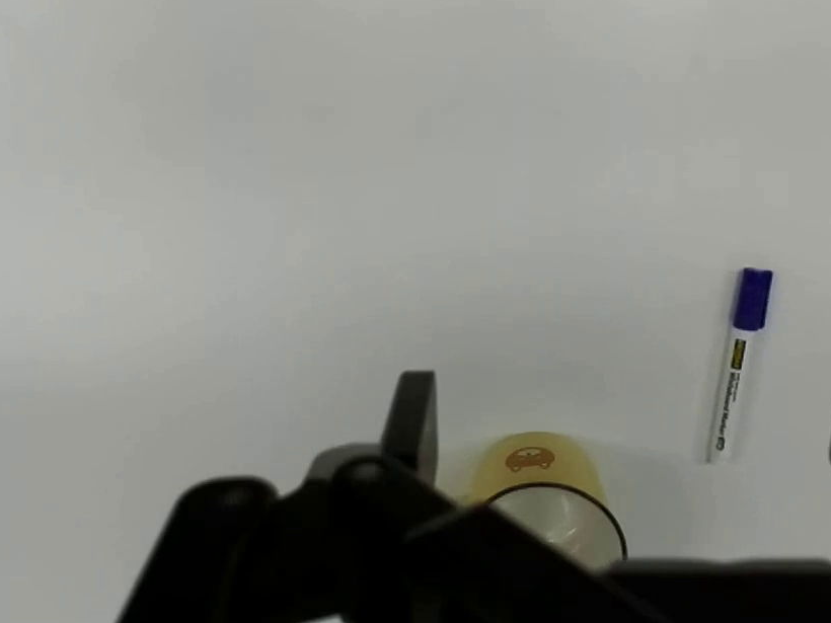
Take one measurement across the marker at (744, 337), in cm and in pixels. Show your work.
Actual size ≈ 12.6 cm
Opposite edges: (720, 458), (758, 270)
Size in the image = sqrt((758 - 720)^2 + (458 - 270)^2) = 192 px
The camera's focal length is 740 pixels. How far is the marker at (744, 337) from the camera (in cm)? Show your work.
Distance from the camera = focal length * actual size / size in the image = 740 * 12.6 / 192 = 48.6 cm
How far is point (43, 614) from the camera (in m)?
0.531
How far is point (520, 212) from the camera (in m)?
0.456
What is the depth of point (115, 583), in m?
0.524
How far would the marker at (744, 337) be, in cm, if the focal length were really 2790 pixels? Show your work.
Distance from the camera = focal length * actual size / size in the image = 2790 * 12.6 / 192 = 183.1 cm
